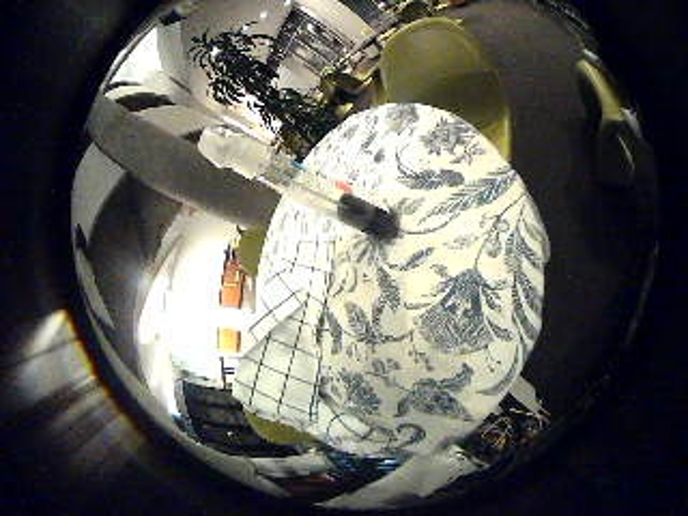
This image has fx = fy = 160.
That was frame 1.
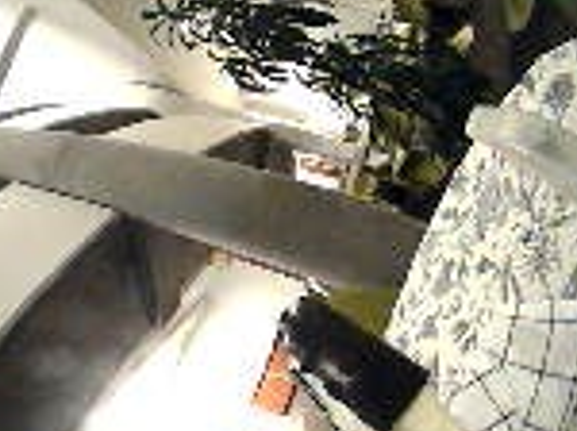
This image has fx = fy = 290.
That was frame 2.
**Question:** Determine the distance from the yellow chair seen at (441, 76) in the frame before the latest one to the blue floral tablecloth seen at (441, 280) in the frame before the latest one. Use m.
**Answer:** 0.678

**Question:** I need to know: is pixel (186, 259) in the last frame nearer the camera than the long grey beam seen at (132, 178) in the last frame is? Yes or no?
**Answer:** no

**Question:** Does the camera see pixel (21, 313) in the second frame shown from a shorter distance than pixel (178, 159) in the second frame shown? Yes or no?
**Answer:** yes

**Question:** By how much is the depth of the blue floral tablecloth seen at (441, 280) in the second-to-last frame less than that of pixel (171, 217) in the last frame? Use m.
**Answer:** 1.868

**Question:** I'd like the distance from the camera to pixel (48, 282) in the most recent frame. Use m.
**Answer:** 1.446

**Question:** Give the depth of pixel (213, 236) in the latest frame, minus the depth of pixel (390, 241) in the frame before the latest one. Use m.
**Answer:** 1.817

